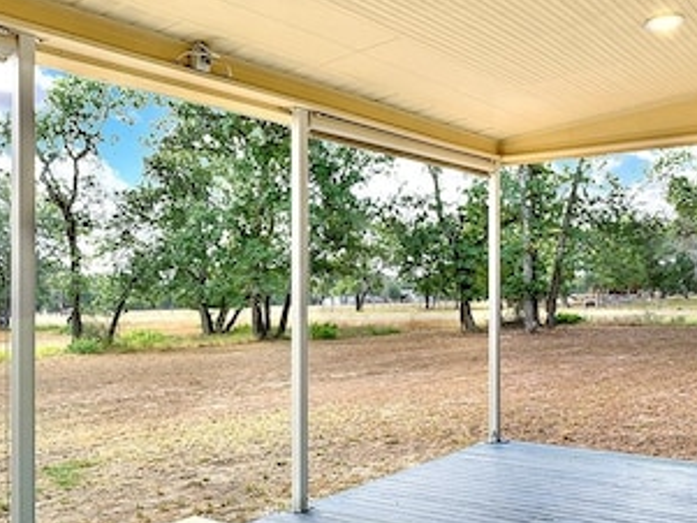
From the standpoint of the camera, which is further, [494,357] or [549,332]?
[549,332]

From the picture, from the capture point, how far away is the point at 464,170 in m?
5.67

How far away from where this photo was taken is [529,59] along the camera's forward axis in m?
4.00

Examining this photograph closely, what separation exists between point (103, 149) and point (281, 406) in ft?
7.97

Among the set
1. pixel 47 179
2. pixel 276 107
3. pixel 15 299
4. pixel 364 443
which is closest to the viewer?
pixel 15 299

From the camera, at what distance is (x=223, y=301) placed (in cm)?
589

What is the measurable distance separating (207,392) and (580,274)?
4.26 meters

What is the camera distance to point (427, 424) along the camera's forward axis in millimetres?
6589

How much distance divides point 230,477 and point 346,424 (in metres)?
1.17

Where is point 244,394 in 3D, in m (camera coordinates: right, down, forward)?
(-0.82, 1.09, 5.98)

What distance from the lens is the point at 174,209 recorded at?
227 inches

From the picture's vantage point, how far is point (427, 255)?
7.65 metres

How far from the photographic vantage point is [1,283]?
3.74 meters

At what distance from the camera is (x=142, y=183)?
561 cm

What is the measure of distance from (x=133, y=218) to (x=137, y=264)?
0.34 m

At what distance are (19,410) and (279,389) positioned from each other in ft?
10.7

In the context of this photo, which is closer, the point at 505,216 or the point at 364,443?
the point at 364,443

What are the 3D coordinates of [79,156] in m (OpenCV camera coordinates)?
(-1.83, -0.72, 5.32)

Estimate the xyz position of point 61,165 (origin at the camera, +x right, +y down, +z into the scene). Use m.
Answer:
(-1.93, -0.64, 5.24)

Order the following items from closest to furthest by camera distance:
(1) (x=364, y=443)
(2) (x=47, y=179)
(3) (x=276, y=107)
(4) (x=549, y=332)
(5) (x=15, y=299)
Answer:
(5) (x=15, y=299)
(3) (x=276, y=107)
(2) (x=47, y=179)
(1) (x=364, y=443)
(4) (x=549, y=332)

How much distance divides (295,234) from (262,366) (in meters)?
2.07

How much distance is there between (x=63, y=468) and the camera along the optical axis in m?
4.99

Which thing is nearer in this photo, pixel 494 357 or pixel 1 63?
pixel 1 63
